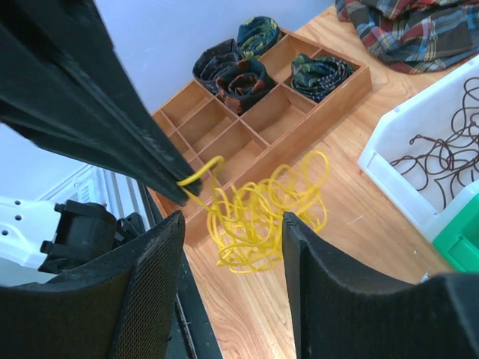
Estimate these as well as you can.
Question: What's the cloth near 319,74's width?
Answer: 74 mm

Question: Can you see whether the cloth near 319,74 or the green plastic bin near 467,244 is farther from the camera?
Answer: the cloth

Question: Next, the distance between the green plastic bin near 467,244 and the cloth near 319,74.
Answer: 280 mm

